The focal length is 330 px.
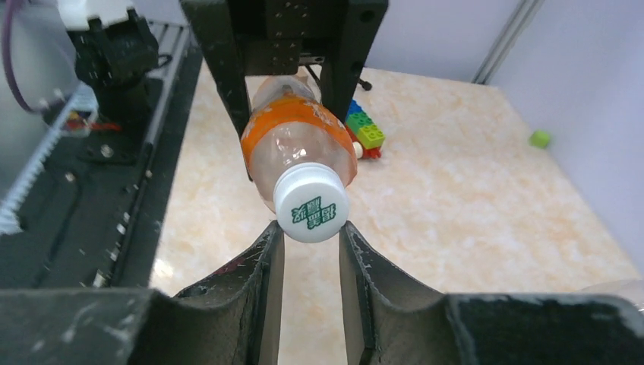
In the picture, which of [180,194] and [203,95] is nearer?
[180,194]

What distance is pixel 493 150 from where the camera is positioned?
0.64 meters

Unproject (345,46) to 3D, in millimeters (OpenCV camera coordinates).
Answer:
(13, -76, 180)

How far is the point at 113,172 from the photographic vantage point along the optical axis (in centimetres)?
42.4

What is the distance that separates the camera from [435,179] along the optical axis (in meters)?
0.55

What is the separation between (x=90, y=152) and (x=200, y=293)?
1.509 ft

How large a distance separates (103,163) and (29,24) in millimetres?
296

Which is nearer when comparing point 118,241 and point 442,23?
point 118,241

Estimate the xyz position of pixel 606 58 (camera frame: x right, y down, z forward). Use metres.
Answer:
(0.507, -0.224, 0.580)

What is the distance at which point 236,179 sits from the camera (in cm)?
46.4

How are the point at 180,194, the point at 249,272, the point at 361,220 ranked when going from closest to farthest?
the point at 249,272 < the point at 180,194 < the point at 361,220

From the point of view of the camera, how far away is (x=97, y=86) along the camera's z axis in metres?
0.41

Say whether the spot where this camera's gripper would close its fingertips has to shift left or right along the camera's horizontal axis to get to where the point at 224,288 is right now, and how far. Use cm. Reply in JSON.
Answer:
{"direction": "left", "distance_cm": 1.9}

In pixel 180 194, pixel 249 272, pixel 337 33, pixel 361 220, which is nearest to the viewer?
pixel 249 272

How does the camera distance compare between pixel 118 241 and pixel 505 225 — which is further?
pixel 505 225

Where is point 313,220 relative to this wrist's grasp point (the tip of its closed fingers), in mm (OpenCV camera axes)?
(0, -6, -17)

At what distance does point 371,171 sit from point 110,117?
0.39 meters

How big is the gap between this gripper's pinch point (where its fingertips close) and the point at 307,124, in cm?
5.0

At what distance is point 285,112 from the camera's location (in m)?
0.16

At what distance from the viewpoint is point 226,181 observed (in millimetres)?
457

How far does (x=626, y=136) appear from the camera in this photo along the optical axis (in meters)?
0.54

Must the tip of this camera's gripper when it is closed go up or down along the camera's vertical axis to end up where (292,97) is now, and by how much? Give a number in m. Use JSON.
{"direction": "up", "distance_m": 0.068}

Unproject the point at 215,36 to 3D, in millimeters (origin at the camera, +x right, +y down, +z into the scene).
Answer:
(-53, -74, 163)

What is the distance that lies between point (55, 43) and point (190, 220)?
42.5 cm

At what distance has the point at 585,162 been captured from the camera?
23.88 inches

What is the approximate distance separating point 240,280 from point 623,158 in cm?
70.7

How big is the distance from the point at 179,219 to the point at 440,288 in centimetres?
33.9
